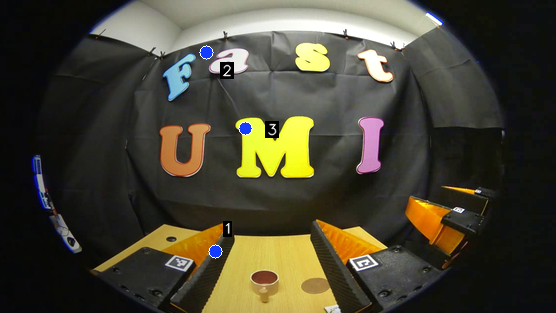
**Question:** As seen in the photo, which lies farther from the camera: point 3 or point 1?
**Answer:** point 3

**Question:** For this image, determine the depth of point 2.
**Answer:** 690 millimeters

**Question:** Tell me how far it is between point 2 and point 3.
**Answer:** 651 millimeters

